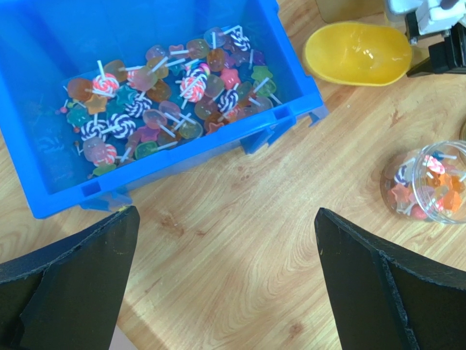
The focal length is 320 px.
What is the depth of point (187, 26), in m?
0.31
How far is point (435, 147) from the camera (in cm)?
31.8
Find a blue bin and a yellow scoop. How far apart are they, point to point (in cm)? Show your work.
Blue bin: at (40, 40), depth ≈ 24.5 cm
Yellow scoop: at (357, 52), depth ≈ 33.4 cm
Gap across the image ≈ 28.6 cm
Depth gap = 33.4 − 24.5 = 8.9 cm
Distance = √(gap across the image² + depth gap²) = √(28.6² + 8.9²) = 30.0 cm
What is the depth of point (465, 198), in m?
0.37
